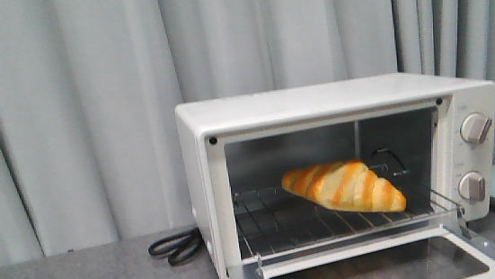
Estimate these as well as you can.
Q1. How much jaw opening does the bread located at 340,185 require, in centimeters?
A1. 5.8

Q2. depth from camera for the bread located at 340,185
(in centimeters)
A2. 49.7

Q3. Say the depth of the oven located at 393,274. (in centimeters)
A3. 52.1

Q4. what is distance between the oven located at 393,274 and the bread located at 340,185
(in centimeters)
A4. 12.4

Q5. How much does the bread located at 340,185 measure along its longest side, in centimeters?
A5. 14.0

